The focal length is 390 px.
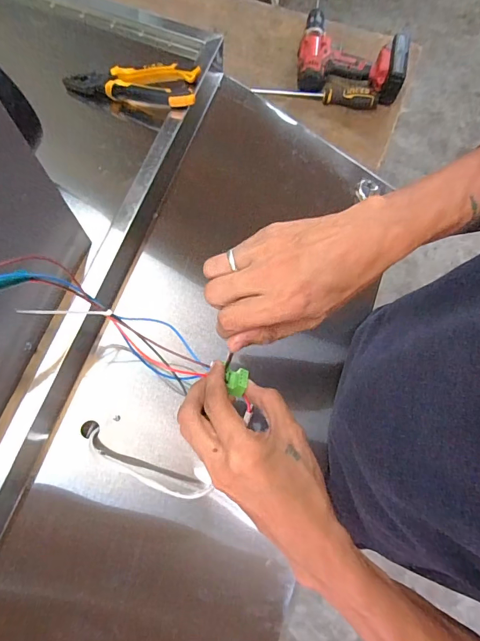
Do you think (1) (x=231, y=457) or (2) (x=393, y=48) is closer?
(1) (x=231, y=457)

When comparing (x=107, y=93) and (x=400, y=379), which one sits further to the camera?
(x=107, y=93)

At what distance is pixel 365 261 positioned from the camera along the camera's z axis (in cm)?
29.4

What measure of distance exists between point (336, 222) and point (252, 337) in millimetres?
109

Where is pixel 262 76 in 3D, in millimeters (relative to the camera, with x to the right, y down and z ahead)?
(46, -500, 802)

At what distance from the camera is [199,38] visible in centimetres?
49.1

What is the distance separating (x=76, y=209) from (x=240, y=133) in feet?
0.813

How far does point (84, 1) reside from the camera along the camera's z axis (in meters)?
0.495

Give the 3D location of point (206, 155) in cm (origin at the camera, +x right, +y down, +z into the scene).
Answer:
(-4.4, -21.8, 51.7)

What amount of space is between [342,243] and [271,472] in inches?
6.80

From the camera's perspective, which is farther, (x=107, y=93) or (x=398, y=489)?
(x=107, y=93)

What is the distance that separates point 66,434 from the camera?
409mm

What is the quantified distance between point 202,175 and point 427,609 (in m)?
0.499

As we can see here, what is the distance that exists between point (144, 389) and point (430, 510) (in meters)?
0.304

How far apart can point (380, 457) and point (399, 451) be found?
33 millimetres

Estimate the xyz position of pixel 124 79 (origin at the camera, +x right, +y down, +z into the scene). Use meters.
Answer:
(-0.136, -0.283, 0.456)

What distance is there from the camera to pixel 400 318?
1.371 ft

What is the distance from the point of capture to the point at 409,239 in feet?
0.993

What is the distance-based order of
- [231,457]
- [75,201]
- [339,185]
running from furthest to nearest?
[339,185]
[75,201]
[231,457]

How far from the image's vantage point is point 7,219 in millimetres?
290

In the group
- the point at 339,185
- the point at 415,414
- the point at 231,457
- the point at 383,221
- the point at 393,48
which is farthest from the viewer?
the point at 393,48

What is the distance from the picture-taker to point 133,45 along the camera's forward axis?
1.690 feet

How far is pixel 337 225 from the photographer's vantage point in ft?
0.978
